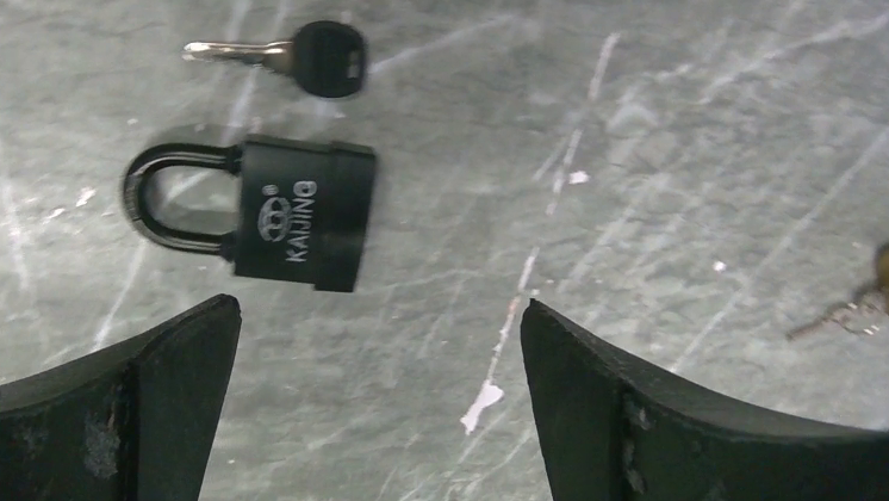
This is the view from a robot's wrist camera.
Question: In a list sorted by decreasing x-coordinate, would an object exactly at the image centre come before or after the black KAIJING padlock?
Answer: Before.

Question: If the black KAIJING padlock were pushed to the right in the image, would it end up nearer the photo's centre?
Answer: Yes.

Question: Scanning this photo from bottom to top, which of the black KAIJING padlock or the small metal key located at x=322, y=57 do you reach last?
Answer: The small metal key.

